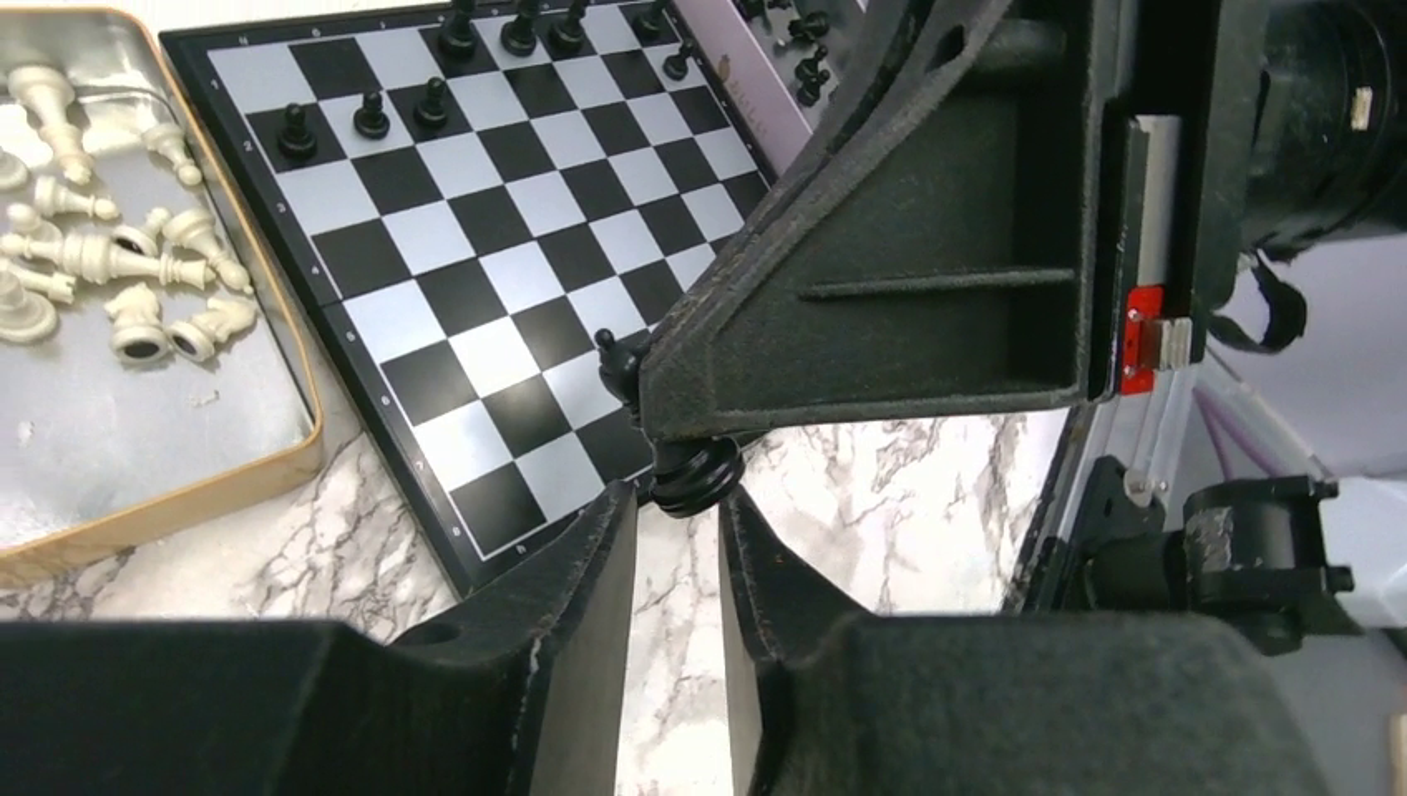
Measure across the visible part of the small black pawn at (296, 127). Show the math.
Actual size ≈ 2.4 cm
Edge pixels: (296, 103), (296, 158)
Apparent size = 158 - 103 = 55 px
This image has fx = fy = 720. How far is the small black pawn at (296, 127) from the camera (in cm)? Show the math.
Depth = focal length * actual size / apparent size = 720 * 2.4 / 55 = 31.4 cm
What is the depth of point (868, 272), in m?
0.131
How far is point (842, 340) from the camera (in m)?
0.132
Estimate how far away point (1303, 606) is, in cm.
35.1
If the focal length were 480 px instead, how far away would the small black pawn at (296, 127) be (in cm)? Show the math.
Depth = focal length * actual size / apparent size = 480 * 2.4 / 55 = 20.9 cm
